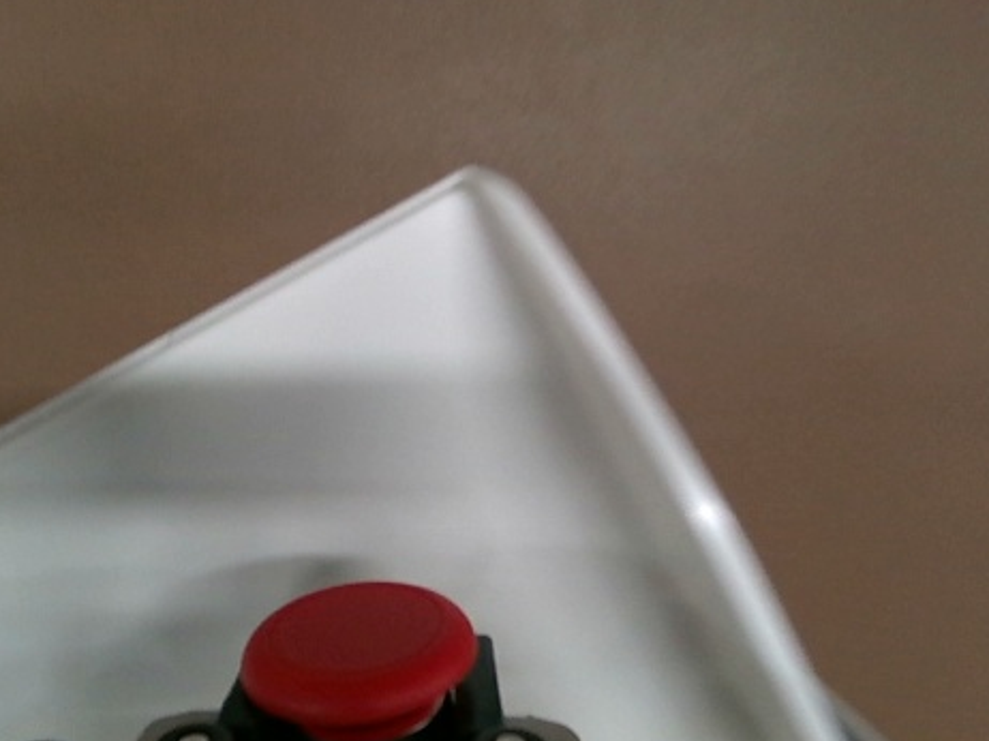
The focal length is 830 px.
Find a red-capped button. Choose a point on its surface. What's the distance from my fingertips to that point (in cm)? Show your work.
Where the fingertips would meet: at (378, 686), depth ≈ 16.4 cm
Red-capped button: at (354, 664), depth ≈ 12.9 cm
Forward = object depth − fingertip depth = 12.9 − 16.4 = -3.5 cm
Right of the fingertips ≈ -0.2 cm
Down from the fingertips ≈ -1.6 cm
Straight-line distance = √(forward² + right² + down²) = √((-3.5)² + (-0.2)² + (-1.6)²) = 3.9 cm
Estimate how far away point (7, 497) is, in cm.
19.0
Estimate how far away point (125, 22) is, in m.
0.310
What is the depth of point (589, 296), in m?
0.336
